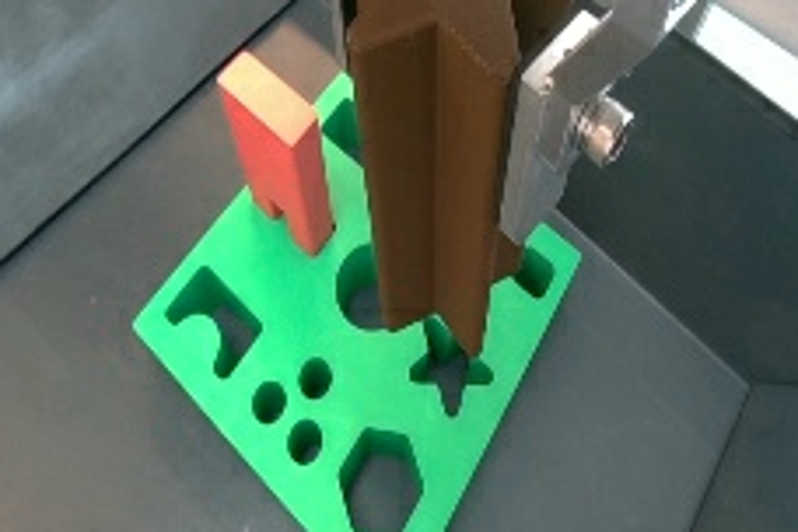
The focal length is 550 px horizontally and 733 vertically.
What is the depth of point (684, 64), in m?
0.360
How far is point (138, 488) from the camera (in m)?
0.378
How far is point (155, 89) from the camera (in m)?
0.493
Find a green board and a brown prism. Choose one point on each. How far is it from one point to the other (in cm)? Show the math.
Green board: pixel (278, 348), depth ≈ 36.9 cm
Brown prism: pixel (449, 5), depth ≈ 11.8 cm
Offset across the image ≈ 14.1 cm
Depth offset = 36.9 - 11.8 = 25.1 cm
Straight-line distance = sqrt(offset across the image^2 + depth offset^2) = sqrt(14.1^2 + 25.1^2) = 28.8 cm
